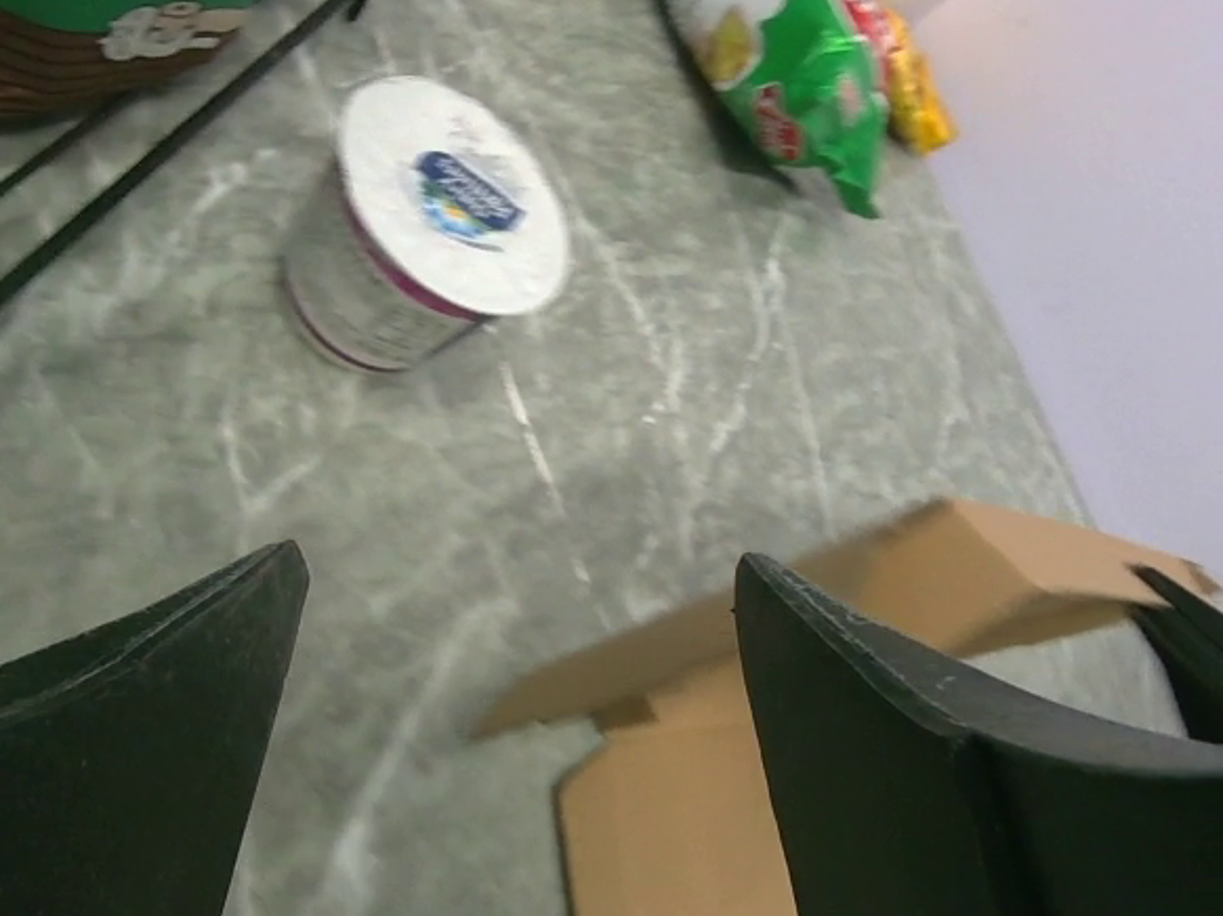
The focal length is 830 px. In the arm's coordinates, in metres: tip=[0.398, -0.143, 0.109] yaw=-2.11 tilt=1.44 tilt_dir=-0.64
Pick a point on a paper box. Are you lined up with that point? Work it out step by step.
Paper box: pixel (673, 860)
Where the gripper would land, going straight down: (302, 679)
Error right in the image: about 0.137 m
Error up in the image: about -0.034 m
Image right, in the arm's axes = (cos(yaw), sin(yaw)) = (cos(-2.11), sin(-2.11)) = (-0.513, -0.858)
Image up, in the arm's axes = (-sin(yaw), cos(yaw)) = (0.858, -0.513)
Move = error right * image right + error up * image up = 0.137 * (-0.513, -0.858) + (-0.034) * (0.858, -0.513) = (-0.099, -0.100) m
New position = tip + move = (0.398, -0.143) + (-0.099, -0.100) = (0.299, -0.243) m
Distance to move = sqrt((-0.099)^2 + (-0.100)^2) = 0.141 m
Lined up (within 0.02 m)? 0.141 >= 0.02, so no
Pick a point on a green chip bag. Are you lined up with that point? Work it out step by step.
Green chip bag: pixel (772, 36)
Where the gripper would land, going straight down: (302, 679)
Error right in the image: about 0.158 m
Error up in the image: about 0.342 m
Image right, in the arm's axes = (cos(yaw), sin(yaw)) = (cos(-2.11), sin(-2.11)) = (-0.513, -0.858)
Image up, in the arm's axes = (-sin(yaw), cos(yaw)) = (0.858, -0.513)
Move = error right * image right + error up * image up = 0.158 * (-0.513, -0.858) + 0.342 * (0.858, -0.513) = (0.212, -0.311) m
New position = tip + move = (0.398, -0.143) + (0.212, -0.311) = (0.610, -0.454) m
Distance to move = sqrt(0.212^2 + (-0.311)^2) = 0.376 m
Lined up (within 0.02 m)? 0.376 >= 0.02, so no
